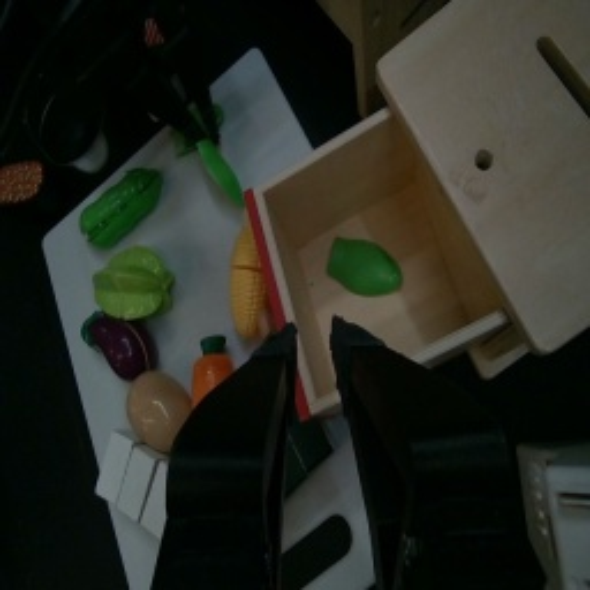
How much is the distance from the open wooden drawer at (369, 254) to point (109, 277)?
roughly 21.3 cm
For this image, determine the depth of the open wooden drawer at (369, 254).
roughly 27.9 cm
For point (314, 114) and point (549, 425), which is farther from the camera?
point (314, 114)
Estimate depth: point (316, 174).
roughly 23.5 cm
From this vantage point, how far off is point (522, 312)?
roughly 17.0 cm
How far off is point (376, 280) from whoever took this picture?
roughly 27.5 cm
